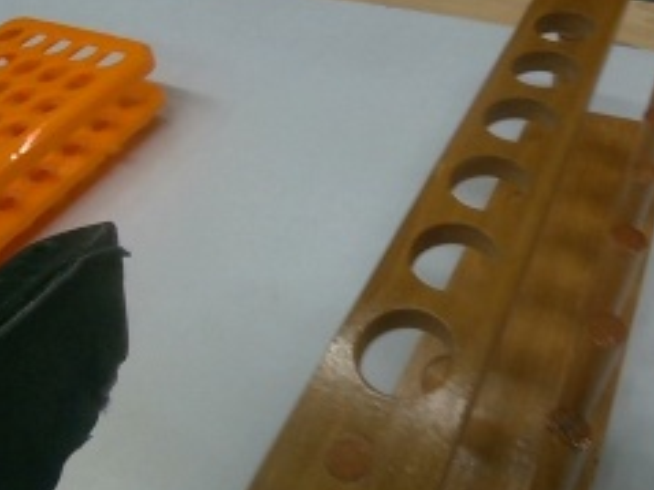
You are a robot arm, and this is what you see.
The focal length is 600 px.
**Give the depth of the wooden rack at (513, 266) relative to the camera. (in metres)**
0.147 m

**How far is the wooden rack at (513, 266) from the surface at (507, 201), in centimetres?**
2.6 cm

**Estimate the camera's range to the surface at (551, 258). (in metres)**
0.232 m

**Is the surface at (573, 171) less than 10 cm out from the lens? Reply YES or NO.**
NO

